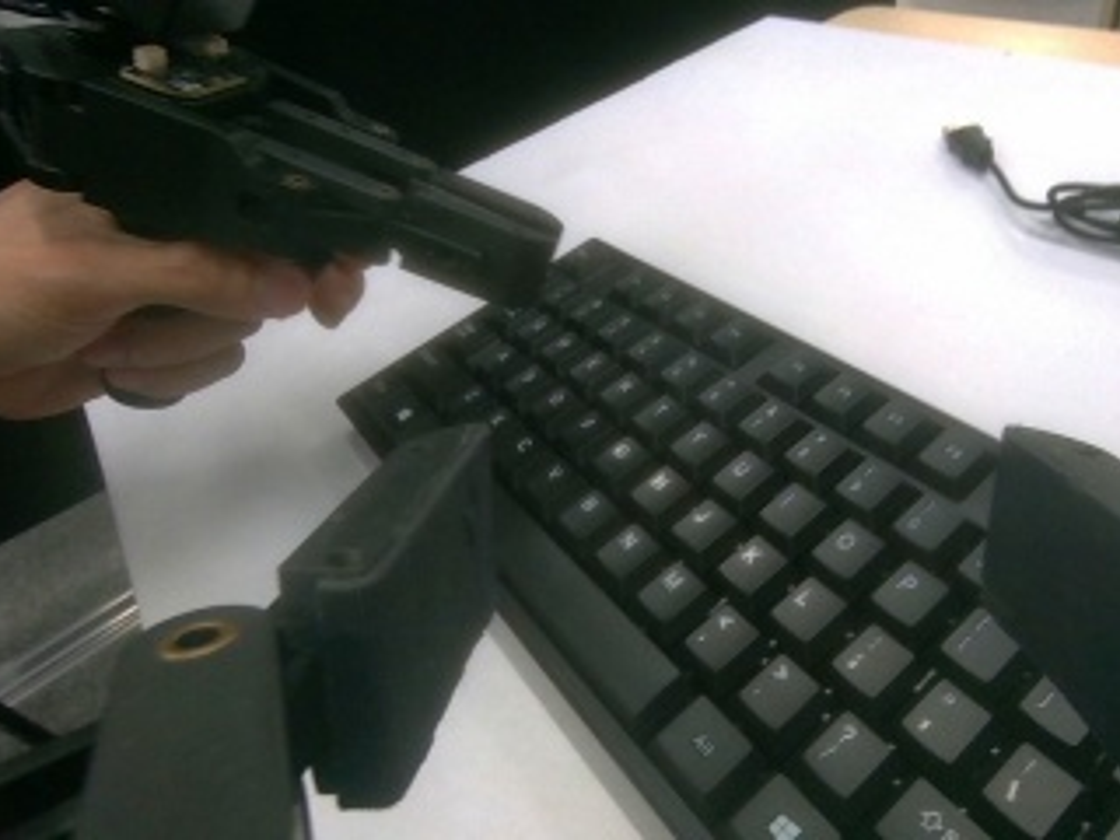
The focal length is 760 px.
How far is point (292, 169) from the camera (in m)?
0.188
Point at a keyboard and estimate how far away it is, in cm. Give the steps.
Location: (747, 498)
Opposite edges: (588, 726), (969, 428)
Size in the image = sqrt((969 - 588)^2 + (726 - 428)^2) = 484 px
Actual size: about 12.4 cm
Distance from the camera = focal length * actual size / size in the image = 760 * 12.4 / 484 = 19.5 cm
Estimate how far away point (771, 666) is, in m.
0.170
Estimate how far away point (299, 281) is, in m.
0.226
